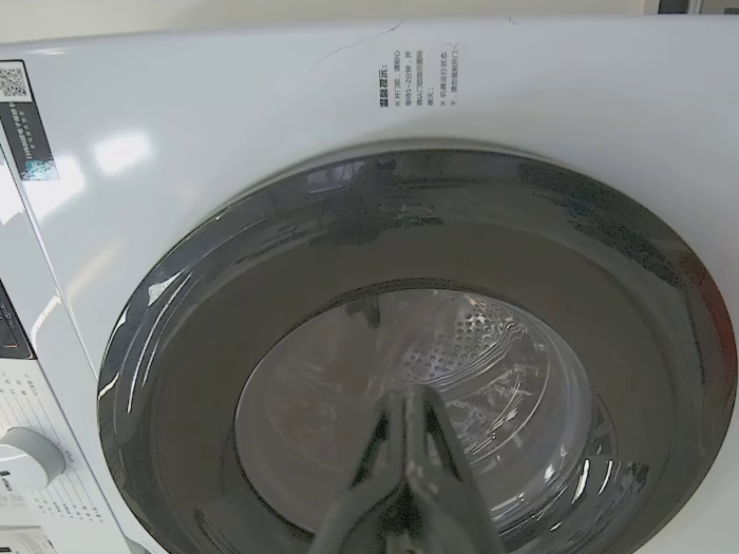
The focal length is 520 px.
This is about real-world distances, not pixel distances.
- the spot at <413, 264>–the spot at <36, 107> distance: 239 millimeters
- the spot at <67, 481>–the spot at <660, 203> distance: 529 millimeters
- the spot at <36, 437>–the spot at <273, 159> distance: 313 millimeters
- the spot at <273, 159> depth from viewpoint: 332 millimeters
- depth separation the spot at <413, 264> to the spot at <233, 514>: 96 millimeters
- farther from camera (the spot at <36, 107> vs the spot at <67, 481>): the spot at <67, 481>
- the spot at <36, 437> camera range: 425 millimeters
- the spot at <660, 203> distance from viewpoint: 338 millimeters
